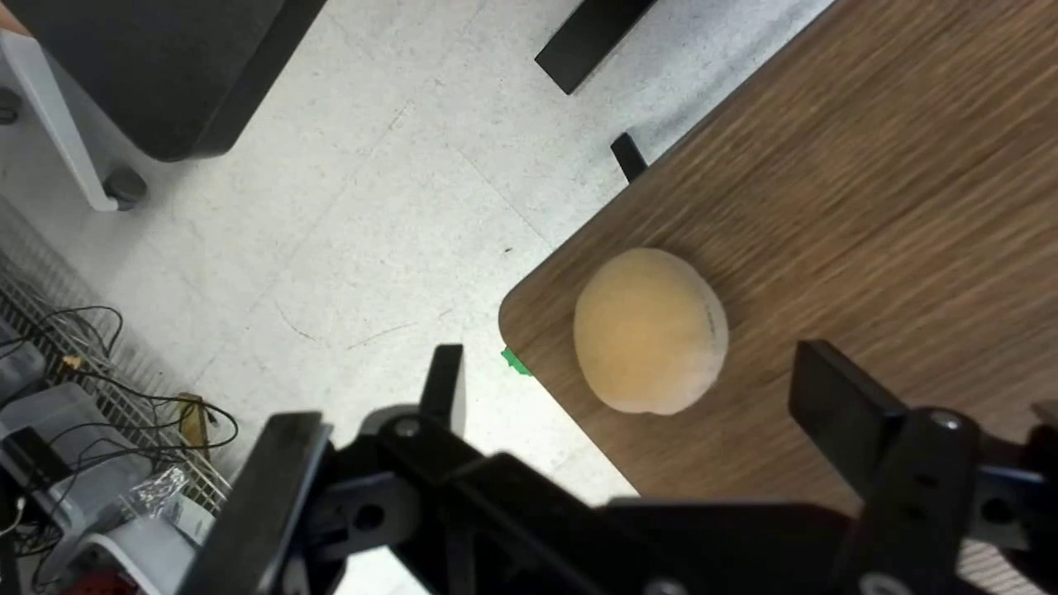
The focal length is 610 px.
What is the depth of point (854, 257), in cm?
18.8
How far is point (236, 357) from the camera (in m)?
1.260
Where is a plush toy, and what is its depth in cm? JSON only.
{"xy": [650, 330], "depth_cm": 17.8}
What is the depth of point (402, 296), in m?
1.099
